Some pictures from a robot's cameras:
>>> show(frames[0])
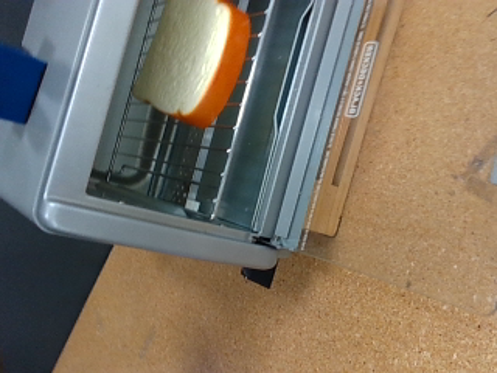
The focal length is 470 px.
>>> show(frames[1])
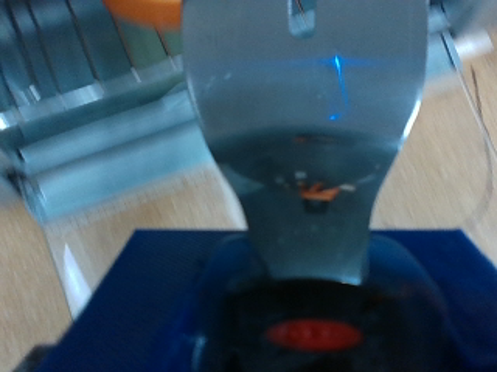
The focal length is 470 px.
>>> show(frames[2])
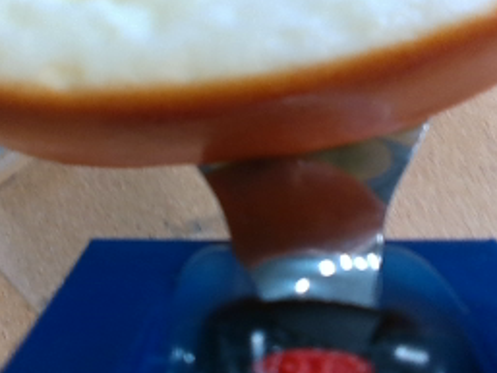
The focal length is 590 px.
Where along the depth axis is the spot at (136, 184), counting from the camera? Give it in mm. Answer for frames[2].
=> 391mm or so.
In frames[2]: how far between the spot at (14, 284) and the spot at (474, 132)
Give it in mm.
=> 317mm or so.
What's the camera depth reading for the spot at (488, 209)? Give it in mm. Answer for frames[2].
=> Roughly 388mm from the viewpoint.
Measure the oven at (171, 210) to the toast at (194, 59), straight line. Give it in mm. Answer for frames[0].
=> Roughly 121mm.
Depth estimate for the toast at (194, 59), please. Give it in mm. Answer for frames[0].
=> 378mm from the camera.
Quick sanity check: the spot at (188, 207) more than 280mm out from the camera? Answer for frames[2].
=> Yes
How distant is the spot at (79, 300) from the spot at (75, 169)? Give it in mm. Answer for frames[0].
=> Estimated: 565mm.
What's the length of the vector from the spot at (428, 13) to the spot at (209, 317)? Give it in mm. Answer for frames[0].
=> I'd say 386mm.
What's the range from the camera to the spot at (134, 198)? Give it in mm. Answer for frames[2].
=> Around 388mm.
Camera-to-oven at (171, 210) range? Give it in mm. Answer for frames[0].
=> The camera is 372mm from the oven at (171, 210).
